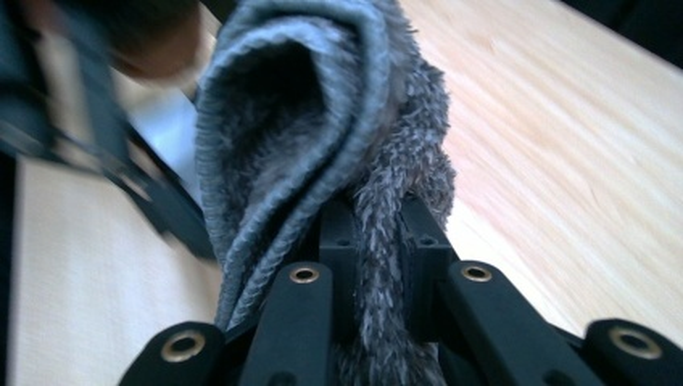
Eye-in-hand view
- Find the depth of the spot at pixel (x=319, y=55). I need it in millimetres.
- Approximately 74 mm.
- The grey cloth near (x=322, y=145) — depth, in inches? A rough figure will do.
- 3 in or so.
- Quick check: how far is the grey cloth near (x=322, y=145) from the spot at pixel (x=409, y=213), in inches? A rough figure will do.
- 1 in or so.
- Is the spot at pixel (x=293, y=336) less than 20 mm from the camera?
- no
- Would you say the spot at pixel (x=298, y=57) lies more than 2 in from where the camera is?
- yes
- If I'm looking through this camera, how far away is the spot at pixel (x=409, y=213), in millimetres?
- Its depth is about 87 mm.
